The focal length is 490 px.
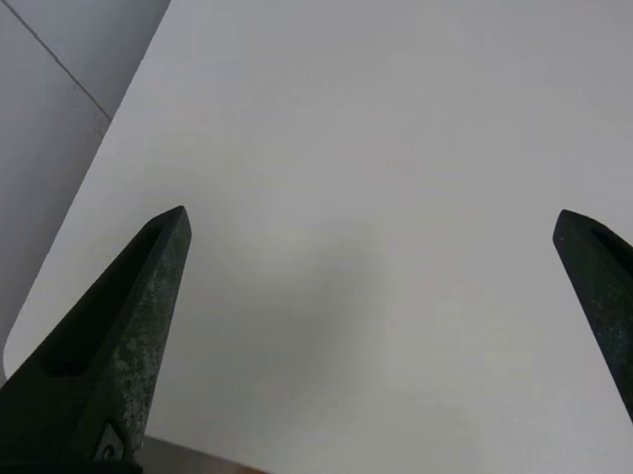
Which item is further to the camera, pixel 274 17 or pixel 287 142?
pixel 274 17

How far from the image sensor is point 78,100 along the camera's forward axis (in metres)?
0.354

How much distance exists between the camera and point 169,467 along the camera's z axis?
0.253 metres

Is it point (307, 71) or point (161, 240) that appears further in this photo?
point (307, 71)

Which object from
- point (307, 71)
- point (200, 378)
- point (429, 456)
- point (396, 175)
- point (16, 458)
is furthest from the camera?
point (307, 71)

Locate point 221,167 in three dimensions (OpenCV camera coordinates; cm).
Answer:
(-6.0, -4.4, 31.4)

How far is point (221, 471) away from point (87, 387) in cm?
20.2

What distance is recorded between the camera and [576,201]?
0.893ft

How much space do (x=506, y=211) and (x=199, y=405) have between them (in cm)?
20.0

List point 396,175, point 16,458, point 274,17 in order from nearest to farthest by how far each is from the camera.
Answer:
point 16,458, point 396,175, point 274,17

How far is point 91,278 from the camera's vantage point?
0.298 meters

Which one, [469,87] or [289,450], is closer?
[289,450]

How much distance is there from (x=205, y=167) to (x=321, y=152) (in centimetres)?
7.4

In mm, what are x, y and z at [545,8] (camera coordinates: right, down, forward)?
(156, -156, 326)

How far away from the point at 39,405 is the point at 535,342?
9.27 inches

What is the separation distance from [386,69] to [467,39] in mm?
59

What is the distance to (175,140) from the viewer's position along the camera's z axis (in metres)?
0.328

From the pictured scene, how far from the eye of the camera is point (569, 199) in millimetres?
273

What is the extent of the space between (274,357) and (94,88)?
9.60 inches

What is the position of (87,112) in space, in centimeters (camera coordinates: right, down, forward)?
(-16.6, -9.1, 36.5)

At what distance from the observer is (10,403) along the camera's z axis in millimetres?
70

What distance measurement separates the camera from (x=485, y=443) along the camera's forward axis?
0.766 ft

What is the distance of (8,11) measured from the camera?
11.52 inches
